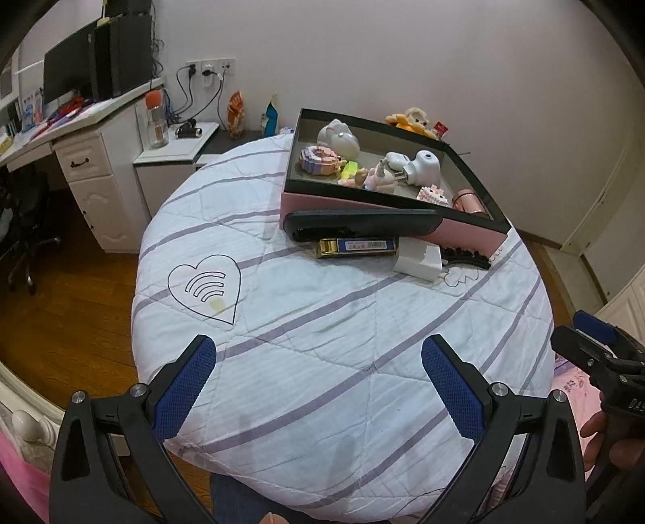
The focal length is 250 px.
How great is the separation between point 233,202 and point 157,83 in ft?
3.645

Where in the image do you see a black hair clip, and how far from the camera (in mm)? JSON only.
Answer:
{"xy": [466, 258], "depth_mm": 260}

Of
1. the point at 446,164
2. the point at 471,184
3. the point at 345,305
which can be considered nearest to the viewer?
the point at 345,305

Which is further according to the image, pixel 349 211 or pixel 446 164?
pixel 446 164

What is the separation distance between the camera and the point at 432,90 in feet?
2.984

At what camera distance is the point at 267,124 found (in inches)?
36.88

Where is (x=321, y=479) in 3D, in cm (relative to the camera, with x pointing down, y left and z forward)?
(13.8, -0.4, 11.6)

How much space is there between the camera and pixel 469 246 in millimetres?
262

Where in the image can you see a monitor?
[81, 77]

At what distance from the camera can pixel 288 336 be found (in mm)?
176

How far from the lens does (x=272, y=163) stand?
0.321m

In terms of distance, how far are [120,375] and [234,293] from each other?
0.913 metres

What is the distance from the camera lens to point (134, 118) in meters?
0.669

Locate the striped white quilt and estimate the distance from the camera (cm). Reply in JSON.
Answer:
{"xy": [323, 323], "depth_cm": 18.8}

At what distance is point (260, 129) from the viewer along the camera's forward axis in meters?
1.084

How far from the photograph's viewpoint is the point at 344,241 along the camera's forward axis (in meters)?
0.226

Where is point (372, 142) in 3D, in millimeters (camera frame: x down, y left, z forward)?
(-214, -98, 385)

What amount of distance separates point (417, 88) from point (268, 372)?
4.317 feet

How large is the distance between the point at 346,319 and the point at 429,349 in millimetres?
98

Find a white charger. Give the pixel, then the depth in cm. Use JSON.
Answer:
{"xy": [417, 260], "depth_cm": 22.6}

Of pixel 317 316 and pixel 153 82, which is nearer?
pixel 317 316

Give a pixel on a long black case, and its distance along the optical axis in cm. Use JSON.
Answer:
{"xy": [363, 224], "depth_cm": 21.9}
